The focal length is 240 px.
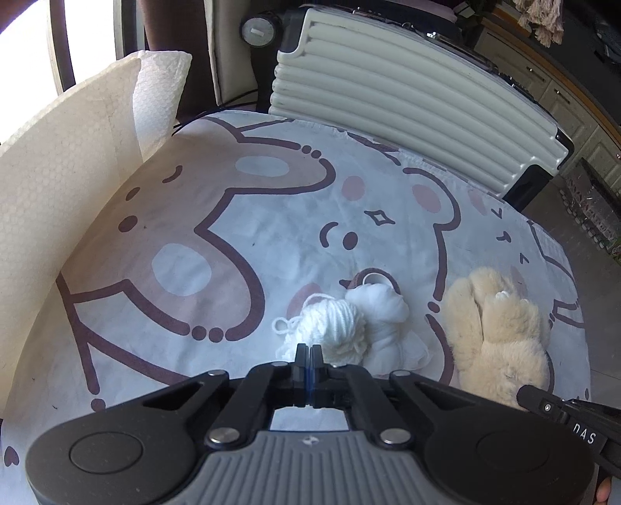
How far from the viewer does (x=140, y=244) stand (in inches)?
7.75

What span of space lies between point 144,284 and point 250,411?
174 millimetres

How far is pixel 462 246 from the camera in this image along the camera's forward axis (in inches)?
8.87

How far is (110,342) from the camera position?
147 mm

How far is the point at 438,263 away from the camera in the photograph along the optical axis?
0.693 feet

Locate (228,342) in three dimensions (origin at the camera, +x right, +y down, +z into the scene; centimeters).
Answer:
(-5.8, 5.6, 16.2)

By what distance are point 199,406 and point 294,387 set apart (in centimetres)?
3.7

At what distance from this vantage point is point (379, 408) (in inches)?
2.47

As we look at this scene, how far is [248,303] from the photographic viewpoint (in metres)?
0.179

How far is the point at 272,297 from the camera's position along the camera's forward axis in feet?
0.600

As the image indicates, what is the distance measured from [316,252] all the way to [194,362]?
0.131m

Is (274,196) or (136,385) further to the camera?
(274,196)

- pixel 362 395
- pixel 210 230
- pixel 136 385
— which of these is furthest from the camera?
pixel 210 230

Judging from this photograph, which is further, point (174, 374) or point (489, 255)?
point (489, 255)

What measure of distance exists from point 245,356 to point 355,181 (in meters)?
0.207

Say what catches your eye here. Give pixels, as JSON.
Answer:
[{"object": "white yarn ball", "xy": [338, 326]}]

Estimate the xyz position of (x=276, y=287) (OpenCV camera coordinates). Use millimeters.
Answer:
(-25, 18, 188)

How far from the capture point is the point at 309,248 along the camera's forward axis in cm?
20.8
